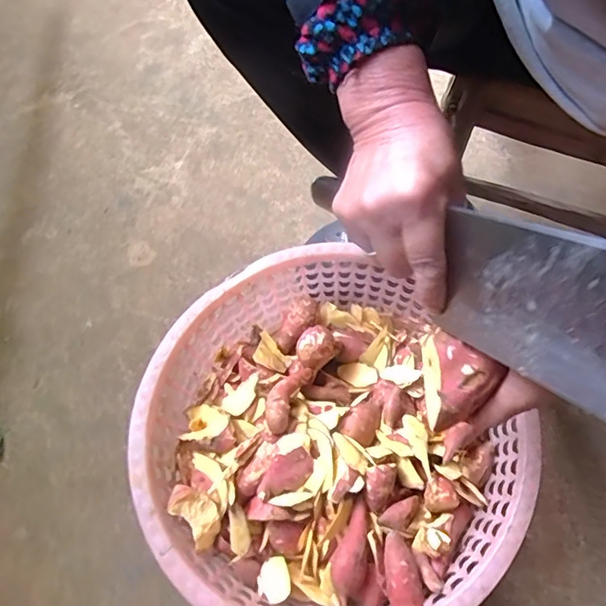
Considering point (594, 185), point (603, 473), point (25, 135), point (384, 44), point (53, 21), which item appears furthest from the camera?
point (53, 21)

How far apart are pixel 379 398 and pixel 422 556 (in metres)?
0.154

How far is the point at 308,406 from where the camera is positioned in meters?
0.537

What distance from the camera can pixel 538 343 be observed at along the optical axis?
0.228 metres

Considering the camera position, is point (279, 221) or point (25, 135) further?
point (25, 135)

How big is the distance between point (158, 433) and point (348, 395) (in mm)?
202

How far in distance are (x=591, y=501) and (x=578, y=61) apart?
459mm

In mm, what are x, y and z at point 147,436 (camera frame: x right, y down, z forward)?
(-141, 123, 486)

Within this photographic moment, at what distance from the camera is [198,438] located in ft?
1.685

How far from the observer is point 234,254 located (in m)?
0.707

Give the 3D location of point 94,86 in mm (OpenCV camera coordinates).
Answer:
(-354, -375, 888)

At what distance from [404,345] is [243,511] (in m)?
0.240

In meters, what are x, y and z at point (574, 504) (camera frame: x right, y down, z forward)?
(0.300, 0.221, 0.533)

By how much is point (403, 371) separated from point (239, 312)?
19.6 centimetres

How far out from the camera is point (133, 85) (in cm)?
88.3

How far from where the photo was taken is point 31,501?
59.1cm

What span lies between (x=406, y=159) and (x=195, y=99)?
27.24 inches

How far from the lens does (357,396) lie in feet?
1.872

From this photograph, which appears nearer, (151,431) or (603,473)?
(151,431)

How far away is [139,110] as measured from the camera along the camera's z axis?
0.852 meters

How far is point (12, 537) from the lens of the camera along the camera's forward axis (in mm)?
577

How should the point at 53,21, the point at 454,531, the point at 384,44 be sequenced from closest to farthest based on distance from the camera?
the point at 384,44 → the point at 454,531 → the point at 53,21
